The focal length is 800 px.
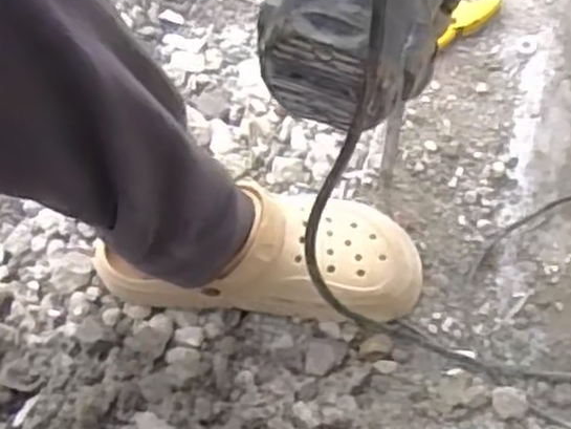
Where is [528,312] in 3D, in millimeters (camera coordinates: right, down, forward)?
(224, 91, 713)

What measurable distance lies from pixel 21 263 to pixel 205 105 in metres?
0.24

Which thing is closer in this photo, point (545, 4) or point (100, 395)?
point (100, 395)

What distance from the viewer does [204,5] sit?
92.8 cm

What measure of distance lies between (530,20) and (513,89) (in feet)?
0.32

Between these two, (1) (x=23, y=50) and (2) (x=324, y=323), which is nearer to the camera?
(1) (x=23, y=50)

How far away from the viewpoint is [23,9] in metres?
0.38

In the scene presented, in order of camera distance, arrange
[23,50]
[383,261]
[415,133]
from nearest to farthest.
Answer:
1. [23,50]
2. [383,261]
3. [415,133]

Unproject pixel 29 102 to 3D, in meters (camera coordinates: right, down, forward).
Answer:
(-0.121, -0.055, 0.419)

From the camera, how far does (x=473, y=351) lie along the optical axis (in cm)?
71.0

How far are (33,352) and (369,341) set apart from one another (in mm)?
292

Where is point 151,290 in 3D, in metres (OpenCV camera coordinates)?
(-0.114, 0.066, 0.737)

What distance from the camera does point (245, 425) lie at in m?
0.67

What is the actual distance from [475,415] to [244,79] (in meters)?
0.43

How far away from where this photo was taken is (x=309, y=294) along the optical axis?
2.311 feet

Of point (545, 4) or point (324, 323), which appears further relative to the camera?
point (545, 4)

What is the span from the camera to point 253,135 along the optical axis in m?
0.85

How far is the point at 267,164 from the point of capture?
2.760ft

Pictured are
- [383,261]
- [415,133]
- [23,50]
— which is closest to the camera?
[23,50]

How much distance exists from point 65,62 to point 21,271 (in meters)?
0.41

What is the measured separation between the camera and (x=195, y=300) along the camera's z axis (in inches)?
28.89

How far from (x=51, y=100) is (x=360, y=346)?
392 millimetres

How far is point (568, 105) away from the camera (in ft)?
2.65
